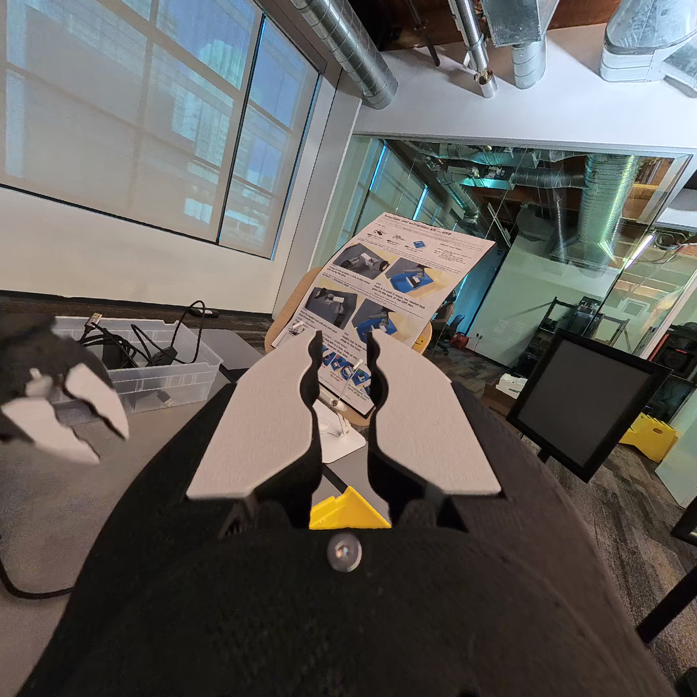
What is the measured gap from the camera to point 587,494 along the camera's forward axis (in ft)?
7.929

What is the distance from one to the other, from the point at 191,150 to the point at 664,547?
4886mm

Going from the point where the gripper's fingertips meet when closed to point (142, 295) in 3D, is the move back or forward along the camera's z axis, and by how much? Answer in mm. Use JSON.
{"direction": "forward", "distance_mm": 2621}

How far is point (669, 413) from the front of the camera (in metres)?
4.279

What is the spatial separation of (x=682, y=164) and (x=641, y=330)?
146.02 inches

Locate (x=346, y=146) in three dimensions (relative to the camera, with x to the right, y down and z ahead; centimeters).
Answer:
(-2.6, -221.3, 321.0)

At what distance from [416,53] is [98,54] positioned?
265.1 cm

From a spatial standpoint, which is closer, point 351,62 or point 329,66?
point 351,62

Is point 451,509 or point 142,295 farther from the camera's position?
point 142,295

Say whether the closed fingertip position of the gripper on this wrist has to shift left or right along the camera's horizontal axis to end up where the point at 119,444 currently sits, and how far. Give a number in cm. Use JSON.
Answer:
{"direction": "left", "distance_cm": 35.5}

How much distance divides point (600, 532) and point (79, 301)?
14.131 ft

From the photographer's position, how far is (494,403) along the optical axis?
3.228 m

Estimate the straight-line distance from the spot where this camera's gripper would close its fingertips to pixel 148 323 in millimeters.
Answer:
680

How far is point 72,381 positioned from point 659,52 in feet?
10.124

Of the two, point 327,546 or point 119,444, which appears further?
point 119,444

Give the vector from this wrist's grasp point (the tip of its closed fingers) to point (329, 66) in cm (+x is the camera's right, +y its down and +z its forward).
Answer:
(-20.5, -298.5, 295.4)

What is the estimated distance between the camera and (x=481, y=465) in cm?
6.9

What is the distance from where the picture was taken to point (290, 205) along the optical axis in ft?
11.442

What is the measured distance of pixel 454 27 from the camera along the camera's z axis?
2619 millimetres

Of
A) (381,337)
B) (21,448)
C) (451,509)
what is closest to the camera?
(451,509)

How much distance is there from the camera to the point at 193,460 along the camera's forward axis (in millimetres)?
70

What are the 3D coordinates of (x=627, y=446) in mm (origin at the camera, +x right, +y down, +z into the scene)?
(3979, 1395, 4170)

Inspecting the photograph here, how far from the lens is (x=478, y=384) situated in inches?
179.53

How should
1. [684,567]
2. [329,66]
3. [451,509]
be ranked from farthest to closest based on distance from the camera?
[329,66]
[684,567]
[451,509]

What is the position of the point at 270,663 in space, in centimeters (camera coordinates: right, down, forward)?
(-1.0, 4.2, 3.9)

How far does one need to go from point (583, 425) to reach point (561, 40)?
3031 mm

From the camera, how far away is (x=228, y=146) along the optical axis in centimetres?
282.3
